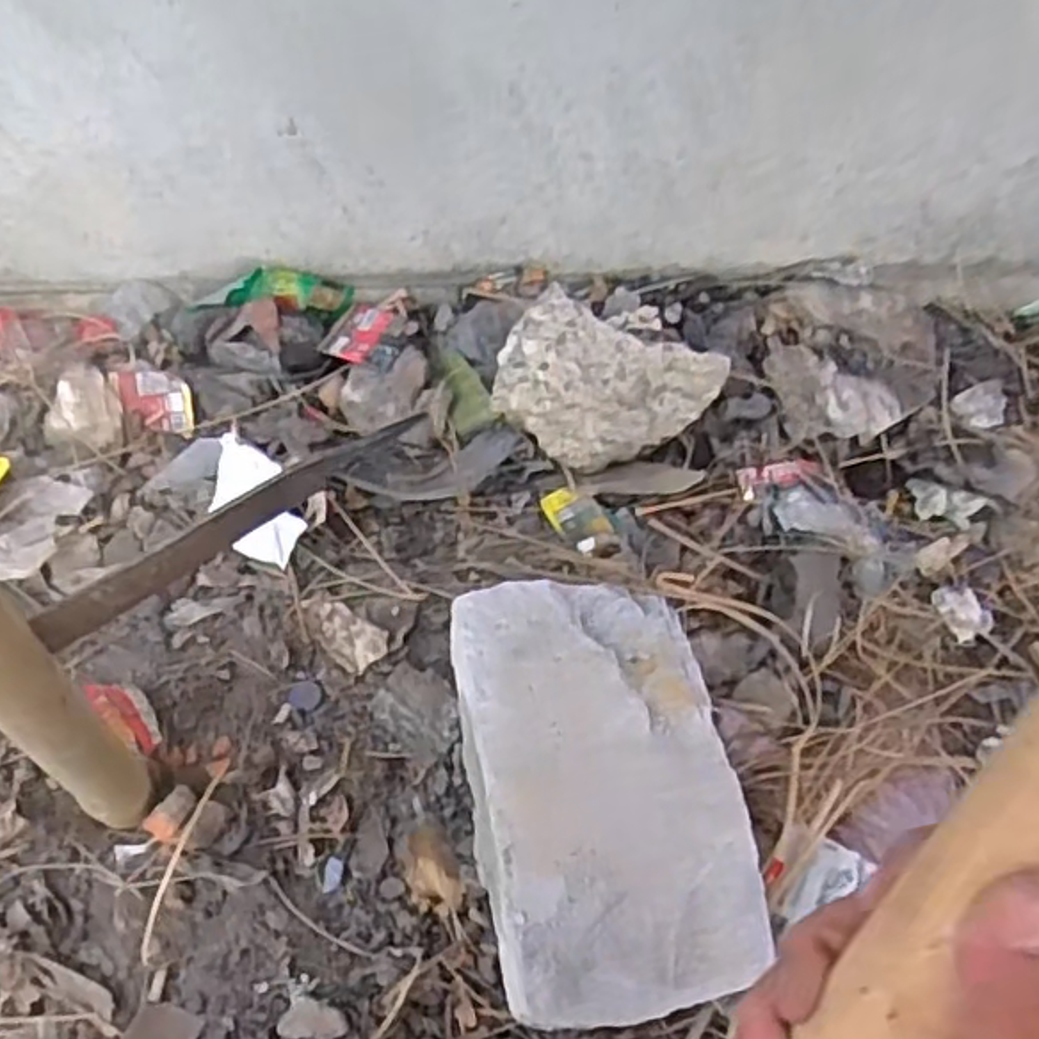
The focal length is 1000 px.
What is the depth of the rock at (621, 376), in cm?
105.9
